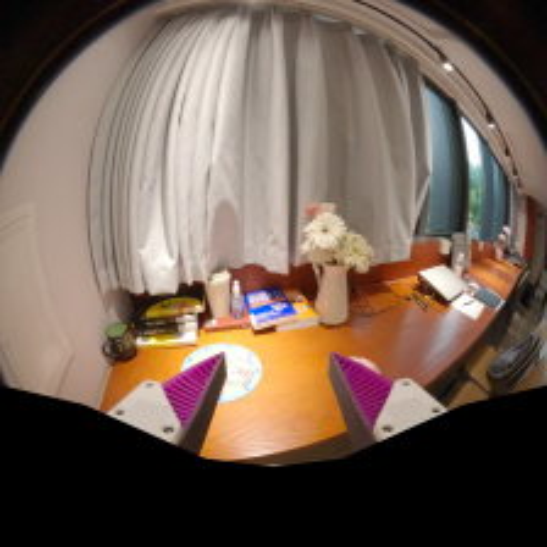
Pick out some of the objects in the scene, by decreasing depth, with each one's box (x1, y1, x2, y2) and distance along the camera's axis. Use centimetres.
- silver laptop: [418, 264, 466, 303]; 81.1 cm
- yellow magazine: [276, 288, 320, 332]; 73.2 cm
- blue book: [244, 286, 298, 330]; 71.9 cm
- white flower vase: [315, 264, 349, 325]; 68.1 cm
- clear plastic bottle: [232, 281, 244, 320]; 67.6 cm
- white tumbler cup: [205, 269, 230, 317]; 64.6 cm
- yellow magazine: [142, 295, 205, 320]; 64.3 cm
- white flower: [308, 249, 335, 264]; 60.9 cm
- yellow magazine: [137, 327, 198, 349]; 60.8 cm
- white flower: [337, 232, 374, 274]; 57.6 cm
- white flower: [303, 212, 347, 252]; 56.9 cm
- dark green mug: [103, 322, 137, 361]; 47.1 cm

